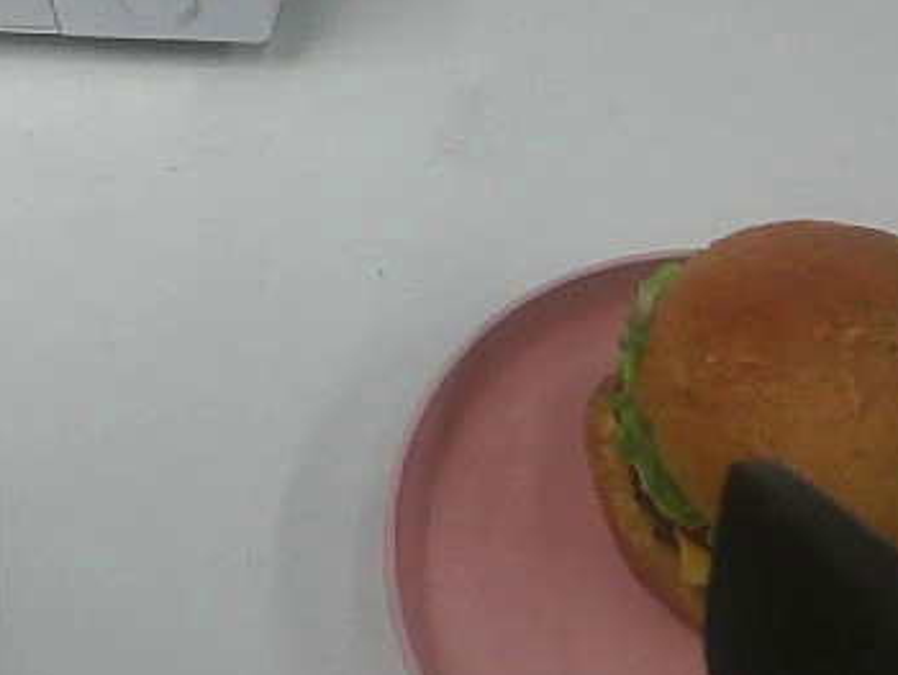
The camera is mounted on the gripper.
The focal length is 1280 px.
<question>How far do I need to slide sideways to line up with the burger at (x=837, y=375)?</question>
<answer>right by 11.4 centimetres</answer>
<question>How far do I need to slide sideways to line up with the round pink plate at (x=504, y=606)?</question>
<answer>right by 4.5 centimetres</answer>
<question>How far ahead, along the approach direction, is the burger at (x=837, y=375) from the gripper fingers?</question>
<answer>16.4 centimetres</answer>
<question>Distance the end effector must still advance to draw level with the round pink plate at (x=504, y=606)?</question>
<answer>20.4 centimetres</answer>
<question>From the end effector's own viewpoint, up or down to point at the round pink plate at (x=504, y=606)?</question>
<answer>down</answer>
